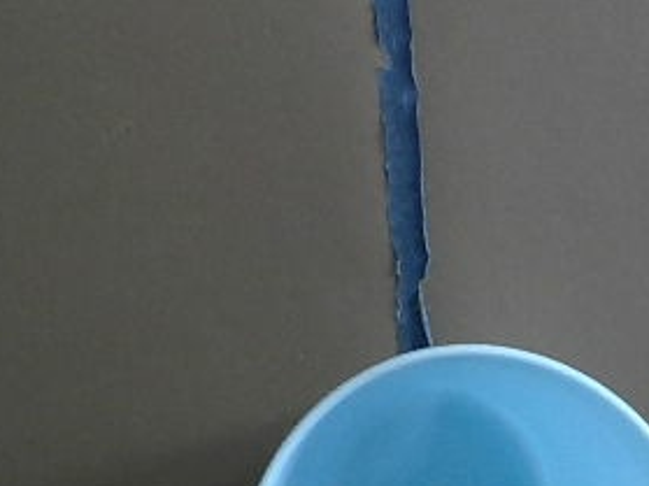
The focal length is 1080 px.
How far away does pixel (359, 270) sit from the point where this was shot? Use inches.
10.5 in
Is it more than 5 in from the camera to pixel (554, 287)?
yes
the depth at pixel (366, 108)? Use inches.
10.6 in
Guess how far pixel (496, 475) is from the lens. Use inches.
9.9 in
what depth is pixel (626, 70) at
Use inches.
10.6 in
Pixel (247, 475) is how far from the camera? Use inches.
10.4 in
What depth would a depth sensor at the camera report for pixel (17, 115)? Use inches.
10.7 in
